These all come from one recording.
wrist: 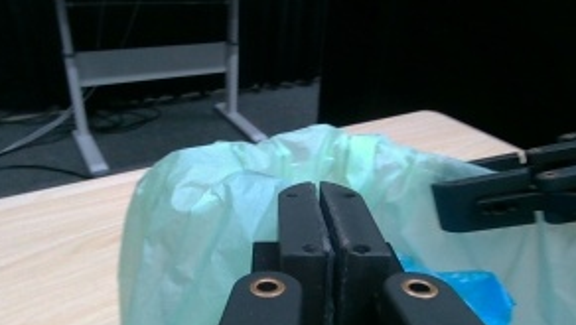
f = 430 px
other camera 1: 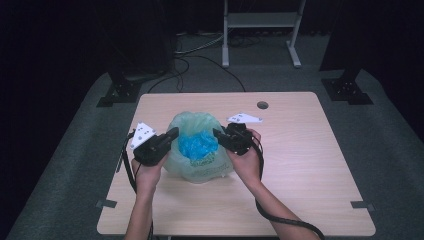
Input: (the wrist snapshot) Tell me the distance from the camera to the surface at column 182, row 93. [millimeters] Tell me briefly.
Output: Maybe 2502 mm.
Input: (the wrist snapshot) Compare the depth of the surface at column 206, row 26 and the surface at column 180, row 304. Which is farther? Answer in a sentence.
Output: That's the surface at column 206, row 26.
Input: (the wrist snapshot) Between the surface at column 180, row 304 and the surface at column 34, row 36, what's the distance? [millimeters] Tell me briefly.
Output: Best guess: 2309 mm.
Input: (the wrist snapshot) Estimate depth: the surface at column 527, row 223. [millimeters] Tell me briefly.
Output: Close to 177 mm.
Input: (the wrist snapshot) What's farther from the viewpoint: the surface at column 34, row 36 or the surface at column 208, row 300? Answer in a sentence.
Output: The farther one is the surface at column 34, row 36.
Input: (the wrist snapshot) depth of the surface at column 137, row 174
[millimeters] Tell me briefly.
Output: Around 484 mm.
